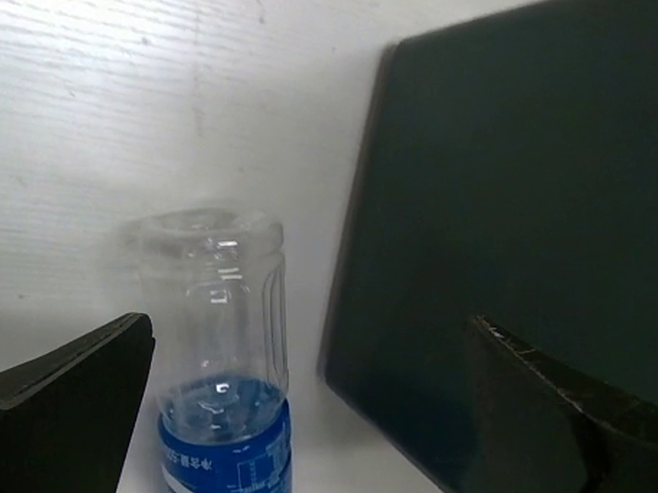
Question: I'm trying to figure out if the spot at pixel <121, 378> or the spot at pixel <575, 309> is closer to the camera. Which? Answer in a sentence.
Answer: The spot at pixel <121, 378> is in front.

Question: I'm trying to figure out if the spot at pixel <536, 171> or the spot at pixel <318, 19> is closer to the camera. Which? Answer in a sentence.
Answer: The spot at pixel <536, 171> is in front.

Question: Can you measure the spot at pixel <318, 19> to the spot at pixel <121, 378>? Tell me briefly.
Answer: Roughly 22.4 cm in a straight line.

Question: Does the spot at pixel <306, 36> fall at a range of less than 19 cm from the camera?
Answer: no

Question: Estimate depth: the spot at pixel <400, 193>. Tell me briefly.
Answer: Approximately 28.8 cm.

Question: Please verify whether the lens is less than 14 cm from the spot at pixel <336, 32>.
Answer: no

